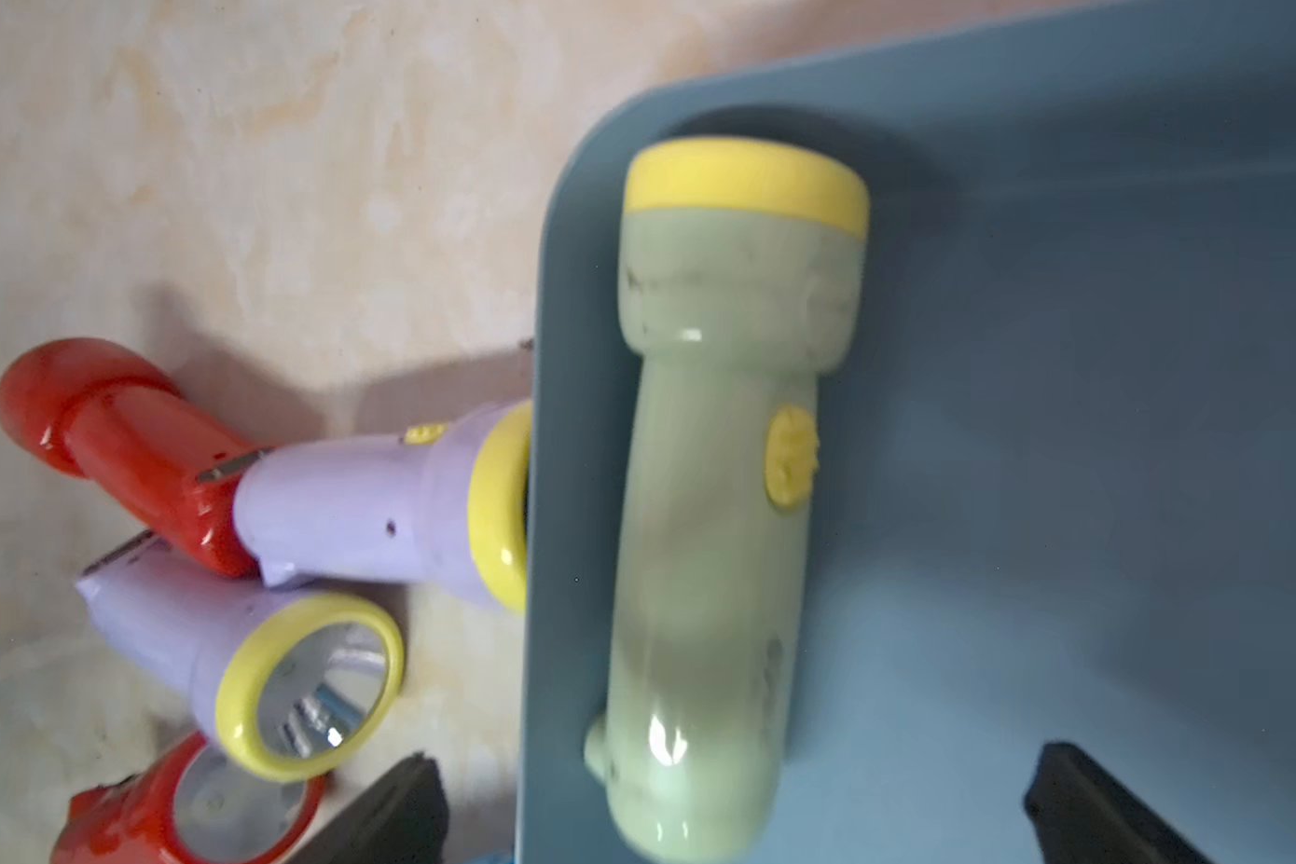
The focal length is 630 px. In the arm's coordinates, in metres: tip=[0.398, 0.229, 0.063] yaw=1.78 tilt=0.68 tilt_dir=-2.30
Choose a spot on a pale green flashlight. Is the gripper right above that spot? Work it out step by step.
Pale green flashlight: pixel (718, 493)
Where the gripper would land: (829, 707)
Error right in the picture ≈ -0.009 m
Error up in the picture ≈ 0.043 m
Picture right, in the arm's axes = (cos(yaw), sin(yaw)) = (cos(1.78), sin(1.78)) = (-0.208, 0.978)
Picture up, in the arm's axes = (-sin(yaw), cos(yaw)) = (-0.978, -0.208)
Move = error right · picture right + error up · picture up = -0.009 · (-0.208, 0.978) + 0.043 · (-0.978, -0.208) = (-0.040, -0.018) m
Target = tip + move = (0.398, 0.229) + (-0.040, -0.018) = (0.358, 0.211) m
Distance to move = √((-0.040)² + (-0.018)²) = 0.044 m
Lined up (within 0.02 m)? 0.044 ≥ 0.02, so no
